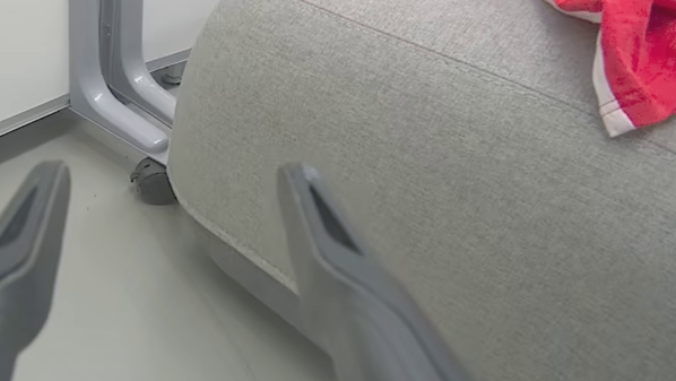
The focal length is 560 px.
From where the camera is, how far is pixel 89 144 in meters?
0.710

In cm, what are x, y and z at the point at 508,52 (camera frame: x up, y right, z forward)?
(8.3, 9.8, 35.5)

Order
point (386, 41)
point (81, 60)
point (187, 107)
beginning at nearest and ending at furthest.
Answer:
point (386, 41) → point (187, 107) → point (81, 60)

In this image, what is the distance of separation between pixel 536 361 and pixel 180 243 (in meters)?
0.388

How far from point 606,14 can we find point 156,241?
1.575 feet

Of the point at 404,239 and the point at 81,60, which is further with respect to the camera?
the point at 81,60

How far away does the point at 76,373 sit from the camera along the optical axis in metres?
0.473

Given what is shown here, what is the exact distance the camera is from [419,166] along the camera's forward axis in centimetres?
36.4

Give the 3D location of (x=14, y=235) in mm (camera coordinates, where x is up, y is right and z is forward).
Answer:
(-8, -49, 77)

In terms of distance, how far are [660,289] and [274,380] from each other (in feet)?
1.088

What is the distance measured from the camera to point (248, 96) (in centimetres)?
41.2

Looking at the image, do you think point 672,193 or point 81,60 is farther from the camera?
point 81,60

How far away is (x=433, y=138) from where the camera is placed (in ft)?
1.171

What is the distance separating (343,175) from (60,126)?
1.679ft

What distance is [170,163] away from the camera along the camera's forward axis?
0.518 metres

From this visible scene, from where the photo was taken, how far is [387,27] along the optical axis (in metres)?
0.373

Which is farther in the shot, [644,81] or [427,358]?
[644,81]

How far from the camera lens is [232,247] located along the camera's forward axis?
488mm

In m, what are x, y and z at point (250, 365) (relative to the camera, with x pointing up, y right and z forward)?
(-0.168, -0.083, 0.542)

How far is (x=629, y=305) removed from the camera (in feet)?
1.102

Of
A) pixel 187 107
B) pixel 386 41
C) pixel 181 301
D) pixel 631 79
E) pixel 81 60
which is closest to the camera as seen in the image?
pixel 631 79

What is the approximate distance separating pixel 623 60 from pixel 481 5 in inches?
3.89

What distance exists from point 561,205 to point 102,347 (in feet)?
1.318
